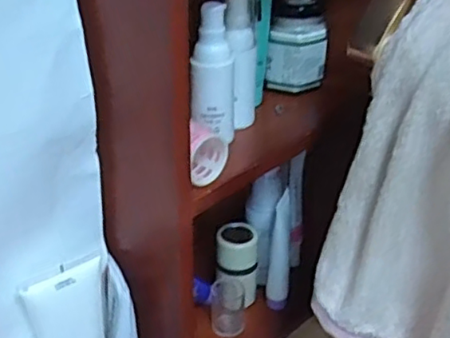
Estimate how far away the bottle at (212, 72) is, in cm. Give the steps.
Edges: (211, 0), (212, 131)
True span ≈ 9.0 cm
Span in pixels = sqrt((212 - 211)^2 + (131 - 0)^2) = 131 px
Focal length ≈ 620 px
Depth = focal length * true span / span in pixels = 620 * 9.0 / 131 = 42.6 cm
